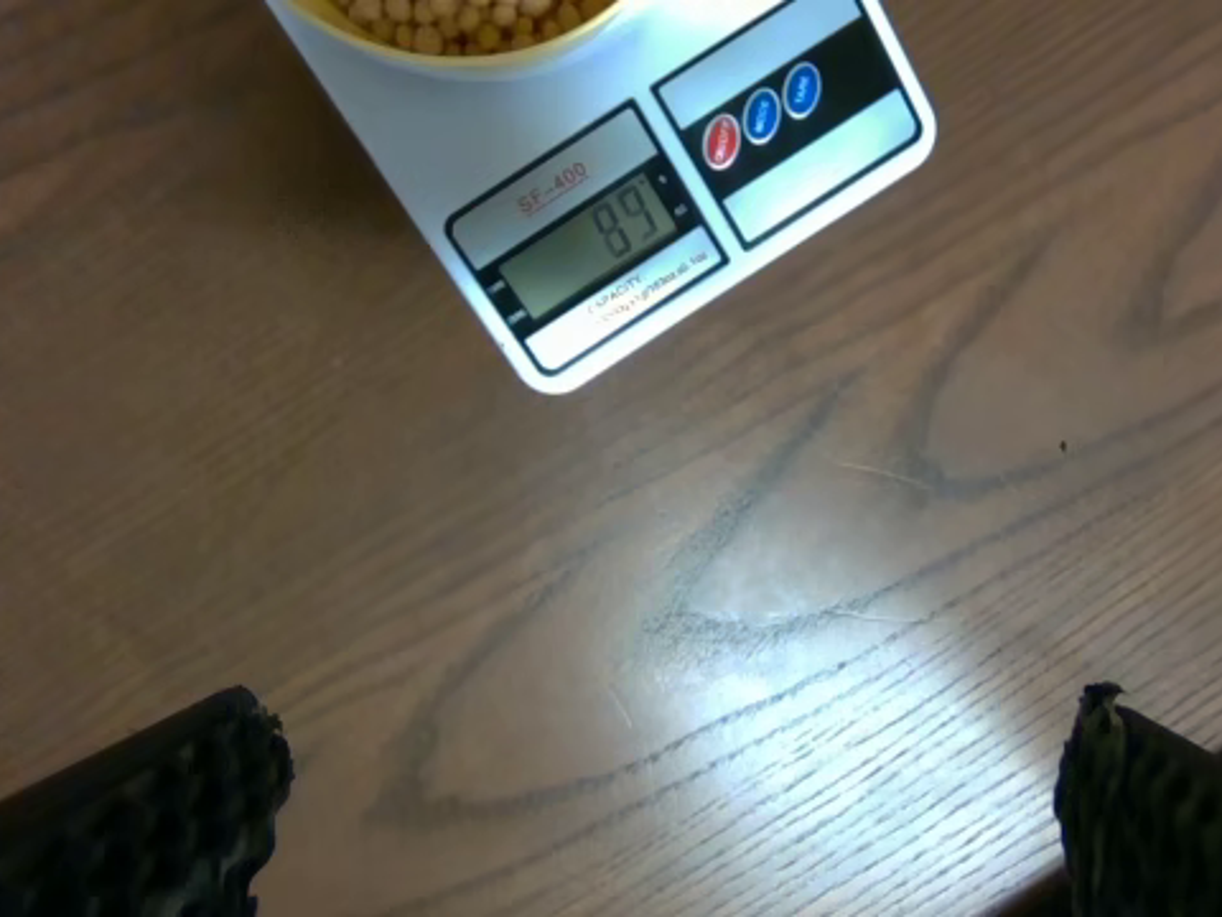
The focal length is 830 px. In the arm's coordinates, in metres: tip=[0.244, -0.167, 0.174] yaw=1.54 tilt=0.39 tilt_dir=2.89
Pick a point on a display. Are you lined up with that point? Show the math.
Display: at (619, 227)
Spot straight below the gripper: (630, 520)
Offset right in the picture: about -0.005 m
Offset up in the picture: about 0.092 m
Picture right, in the arm's axes = (cos(yaw), sin(yaw)) = (cos(1.54), sin(1.54)) = (0.031, 1.000)
Picture up, in the arm's axes = (-sin(yaw), cos(yaw)) = (-1.000, 0.031)
Move = offset right * picture right + offset up * picture up = -0.005 * (0.031, 1.000) + 0.092 * (-1.000, 0.031) = (-0.092, -0.002) m
Goal = tip + move = (0.244, -0.167) + (-0.092, -0.002) = (0.152, -0.169) m
Length of the move = sqrt((-0.092)^2 + (-0.002)^2) = 0.092 m
Lined up (within 0.02 m)? 0.092 >= 0.02, so no
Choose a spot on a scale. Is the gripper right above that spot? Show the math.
Scale: at (609, 179)
Spot straight below the gripper: (630, 520)
Offset right in the picture: about -0.007 m
Offset up in the picture: about 0.105 m
Picture right, in the arm's axes = (cos(yaw), sin(yaw)) = (cos(1.54), sin(1.54)) = (0.031, 1.000)
Picture up, in the arm's axes = (-sin(yaw), cos(yaw)) = (-1.000, 0.031)
Move = offset right * picture right + offset up * picture up = -0.007 * (0.031, 1.000) + 0.105 * (-1.000, 0.031) = (-0.105, -0.004) m
Goal = tip + move = (0.244, -0.167) + (-0.105, -0.004) = (0.139, -0.171) m
Length of the move = sqrt((-0.105)^2 + (-0.004)^2) = 0.105 m
Lined up (within 0.02 m)? 0.105 >= 0.02, so no
